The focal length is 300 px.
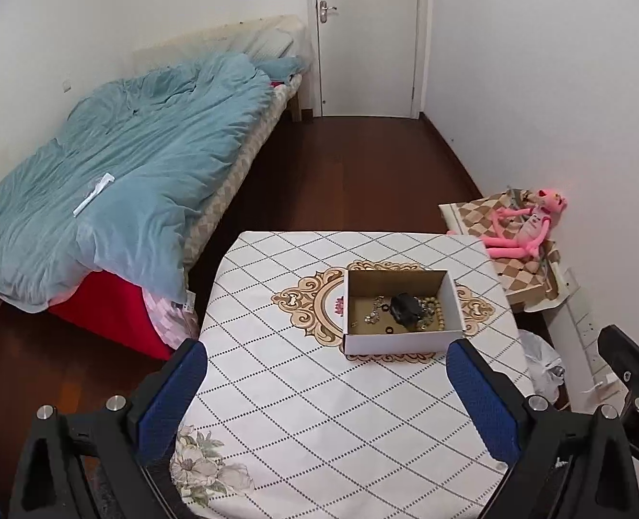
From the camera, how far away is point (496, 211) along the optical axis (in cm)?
93.8

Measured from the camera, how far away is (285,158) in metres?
1.81

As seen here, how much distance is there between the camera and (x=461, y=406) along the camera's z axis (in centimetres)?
36.6

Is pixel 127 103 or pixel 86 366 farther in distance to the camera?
pixel 127 103

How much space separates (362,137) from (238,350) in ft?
6.30

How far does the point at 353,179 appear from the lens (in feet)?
5.25

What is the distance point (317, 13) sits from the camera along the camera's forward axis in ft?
5.41

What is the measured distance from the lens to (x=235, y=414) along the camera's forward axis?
378 mm

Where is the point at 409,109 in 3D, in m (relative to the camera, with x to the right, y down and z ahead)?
(0.774, -1.300, 2.233)

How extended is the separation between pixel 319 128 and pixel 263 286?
6.404 ft

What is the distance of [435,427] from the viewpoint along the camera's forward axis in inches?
13.78

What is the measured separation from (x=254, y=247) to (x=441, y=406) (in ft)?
1.55

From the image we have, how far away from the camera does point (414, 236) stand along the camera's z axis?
62.2cm

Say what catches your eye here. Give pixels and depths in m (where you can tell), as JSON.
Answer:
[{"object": "wooden bead bracelet", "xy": [438, 311]}, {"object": "patterned tablecloth", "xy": [323, 399], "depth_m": 0.394}, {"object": "silver chain", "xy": [374, 313]}, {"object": "open cardboard box", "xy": [400, 344], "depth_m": 0.410}, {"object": "blue duvet", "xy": [121, 179], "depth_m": 0.536}, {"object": "closed door", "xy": [366, 21], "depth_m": 1.684}]

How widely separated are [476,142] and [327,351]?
144.7cm

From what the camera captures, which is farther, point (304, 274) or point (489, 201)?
point (489, 201)

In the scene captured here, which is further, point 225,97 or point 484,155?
point 484,155

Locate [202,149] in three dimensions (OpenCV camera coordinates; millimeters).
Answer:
(-329, -306, 735)
